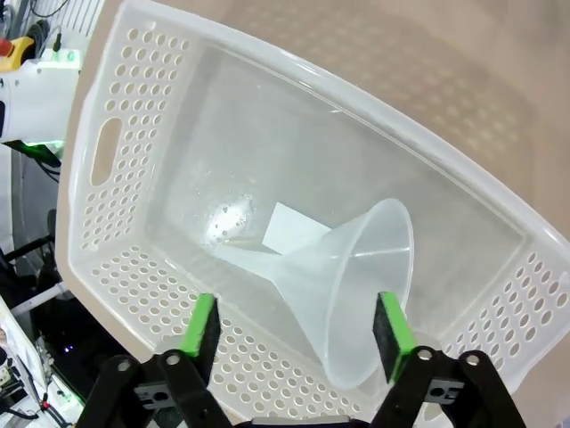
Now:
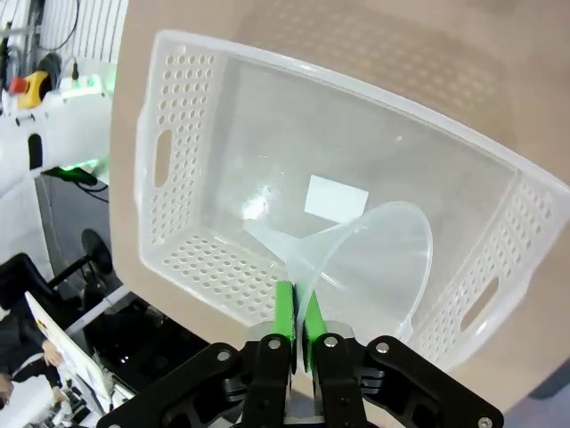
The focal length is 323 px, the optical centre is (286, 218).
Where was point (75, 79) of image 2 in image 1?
[55, 51]
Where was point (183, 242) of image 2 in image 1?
[118, 252]
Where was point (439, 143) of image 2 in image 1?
[440, 189]
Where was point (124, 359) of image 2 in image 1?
[68, 348]
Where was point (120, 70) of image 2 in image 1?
[92, 45]
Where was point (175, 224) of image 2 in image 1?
[113, 230]
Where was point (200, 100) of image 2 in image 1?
[163, 90]
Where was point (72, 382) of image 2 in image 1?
[12, 362]
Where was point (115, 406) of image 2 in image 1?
[49, 396]
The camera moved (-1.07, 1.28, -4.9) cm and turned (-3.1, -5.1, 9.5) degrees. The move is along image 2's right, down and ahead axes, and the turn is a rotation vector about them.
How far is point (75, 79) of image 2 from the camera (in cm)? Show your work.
Match in image 1: (55, 51)
Lens distortion: too large to triangulate
Depth ~ 44.9 cm
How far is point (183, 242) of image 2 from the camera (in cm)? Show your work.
Match in image 1: (118, 252)
Lens distortion: too large to triangulate
Depth ~ 32.2 cm
